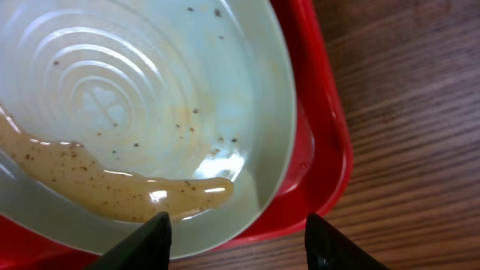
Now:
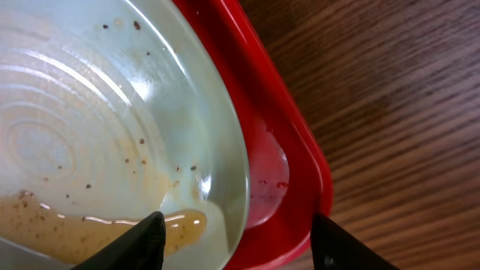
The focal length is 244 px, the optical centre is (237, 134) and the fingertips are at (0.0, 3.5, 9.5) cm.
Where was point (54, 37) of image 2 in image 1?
[142, 11]
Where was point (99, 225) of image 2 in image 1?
[135, 181]
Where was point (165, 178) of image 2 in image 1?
[207, 146]
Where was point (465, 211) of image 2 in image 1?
[447, 204]
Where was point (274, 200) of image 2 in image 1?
[296, 177]
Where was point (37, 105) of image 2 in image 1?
[112, 67]
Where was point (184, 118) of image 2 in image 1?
[237, 96]
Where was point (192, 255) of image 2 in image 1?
[216, 217]
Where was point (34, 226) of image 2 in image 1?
[74, 174]
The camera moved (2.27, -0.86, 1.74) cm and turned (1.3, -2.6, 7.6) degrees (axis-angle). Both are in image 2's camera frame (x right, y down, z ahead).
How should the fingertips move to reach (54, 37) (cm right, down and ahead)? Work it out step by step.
Same point in image 1: (142, 11)
Lens distortion: small
With the camera's turn undone = (142, 11) rotated by (-1.3, 2.6, -7.6) degrees = (141, 32)
Shift in x = 141 - 54 = 87 px
Pixels from centre = 141 - 237 = -96 px
Depth = (focal length * move right - pixels from centre * move ahead) / shift = (244 * 2.27 - (-96) * 1.74) / 87 = (553.88 - (-167.04)) / 87 = 720.92 / 87 = 8.3 cm
Right of the camera = (x - centre x) * depth / focal length = (54 - 237) * 8.3 / 244 = -6.2 cm
Down from the camera = (y - centre y) * depth / focal length = (37 - 134) * 8.3 / 244 = -3.3 cm
Offset = (right, down, depth) - fingertips = (-6.2, -3.3, 8.3) - (0.0, 3.5, 9.5) = (-6.2, -6.8, -1.2) cm
Between the fingers? no
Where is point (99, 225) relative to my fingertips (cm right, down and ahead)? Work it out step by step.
Same point in image 1: (135, 181)
Lens distortion: small
With the camera's turn undone = (135, 181) rotated by (-1.3, 2.6, -7.6) degrees = (155, 198)
Shift in x = 155 - 99 = 56 px
Pixels from centre = 155 - 237 = -82 px
Depth = (focal length * move right - pixels from centre * move ahead) / shift = (244 * 2.27 - (-82) * 1.74) / 56 = (553.88 - (-142.68)) / 56 = 696.56 / 56 = 12.4 cm
Right of the camera = (x - centre x) * depth / focal length = (99 - 237) * 12.4 / 244 = -7.0 cm
Down from the camera = (y - centre y) * depth / focal length = (225 - 134) * 12.4 / 244 = 4.6 cm
Offset = (right, down, depth) - fingertips = (-7.0, 4.6, 12.4) - (0.0, 3.5, 9.5) = (-7.0, 1.1, 2.9) cm
Between the fingers? no
